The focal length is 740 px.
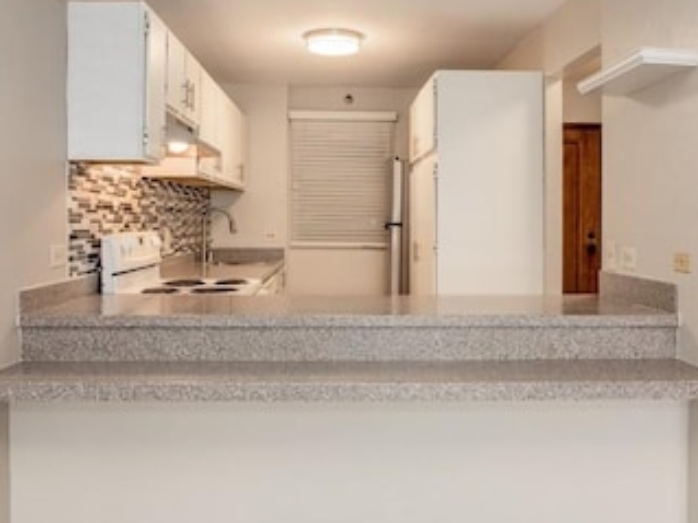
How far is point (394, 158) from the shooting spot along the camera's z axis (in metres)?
5.96

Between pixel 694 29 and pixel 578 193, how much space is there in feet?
11.4

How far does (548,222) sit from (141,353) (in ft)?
8.11

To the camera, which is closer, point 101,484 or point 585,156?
point 101,484

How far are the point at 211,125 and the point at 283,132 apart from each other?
1.78 meters

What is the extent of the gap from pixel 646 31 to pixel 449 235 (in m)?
1.63

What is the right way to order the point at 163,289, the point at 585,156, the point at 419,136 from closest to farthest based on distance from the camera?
the point at 163,289, the point at 419,136, the point at 585,156

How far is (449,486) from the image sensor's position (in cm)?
255

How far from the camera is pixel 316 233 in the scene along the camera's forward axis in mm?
6146

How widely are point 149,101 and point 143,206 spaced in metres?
1.39

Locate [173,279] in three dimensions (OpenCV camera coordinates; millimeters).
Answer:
(-997, 95, 4258)

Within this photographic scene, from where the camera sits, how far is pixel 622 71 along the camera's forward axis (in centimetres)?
242

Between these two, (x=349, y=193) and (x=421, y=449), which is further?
(x=349, y=193)

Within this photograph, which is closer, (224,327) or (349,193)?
(224,327)

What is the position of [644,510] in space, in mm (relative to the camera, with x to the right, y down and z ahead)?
(1015, 853, 2559)

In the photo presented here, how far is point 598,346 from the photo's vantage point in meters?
2.49

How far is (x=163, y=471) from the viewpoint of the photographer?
2.54 meters

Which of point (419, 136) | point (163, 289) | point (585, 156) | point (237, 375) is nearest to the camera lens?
point (237, 375)

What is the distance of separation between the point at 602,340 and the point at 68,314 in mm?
1803

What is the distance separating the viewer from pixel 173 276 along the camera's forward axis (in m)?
4.38

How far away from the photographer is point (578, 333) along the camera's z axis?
8.15 feet

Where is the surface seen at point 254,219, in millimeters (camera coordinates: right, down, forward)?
(-759, -344, 6015)

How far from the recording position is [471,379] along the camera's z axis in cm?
219
